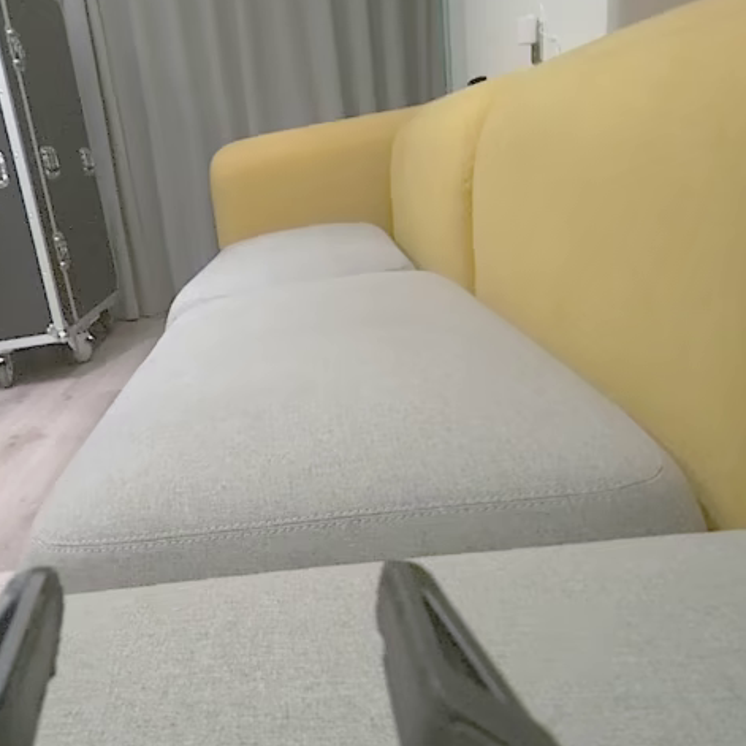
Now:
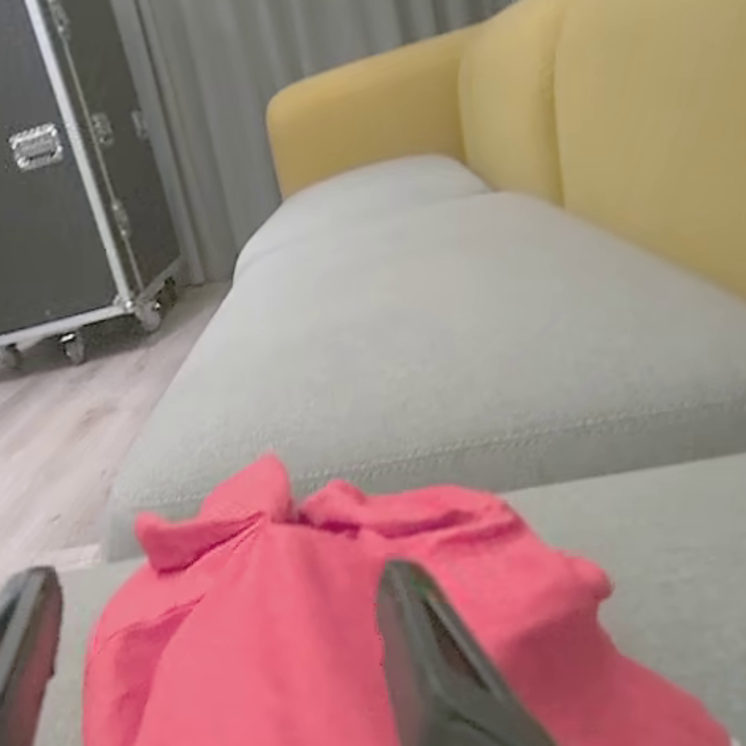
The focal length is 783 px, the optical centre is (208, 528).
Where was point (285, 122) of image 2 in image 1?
[228, 176]
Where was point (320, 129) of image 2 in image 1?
[261, 186]
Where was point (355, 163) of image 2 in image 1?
[291, 223]
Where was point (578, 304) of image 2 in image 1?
[471, 391]
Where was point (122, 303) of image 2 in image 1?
[56, 332]
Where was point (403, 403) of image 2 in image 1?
[309, 468]
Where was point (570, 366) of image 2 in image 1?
[457, 449]
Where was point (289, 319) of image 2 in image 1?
[213, 375]
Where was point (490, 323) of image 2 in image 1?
[392, 401]
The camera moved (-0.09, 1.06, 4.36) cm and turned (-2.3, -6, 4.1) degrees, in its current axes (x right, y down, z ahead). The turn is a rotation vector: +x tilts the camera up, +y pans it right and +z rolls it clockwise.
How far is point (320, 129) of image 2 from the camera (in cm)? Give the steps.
Same point in image 1: (261, 186)
Lens distortion: small
Without the rotation = (261, 186) rotated by (2.3, 6, -4.1) degrees = (319, 138)
Shift in y = 138 - 129 = 9 px, too small to triangulate
Depth ≈ 245.0 cm
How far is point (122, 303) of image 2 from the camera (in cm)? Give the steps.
Same point in image 1: (56, 332)
Lens distortion: small
Without the rotation = (56, 332) rotated by (2.3, 6, -4.1) degrees = (124, 310)
Shift in y = 310 - 303 = 7 px, too small to triangulate
Depth ≈ 255.9 cm
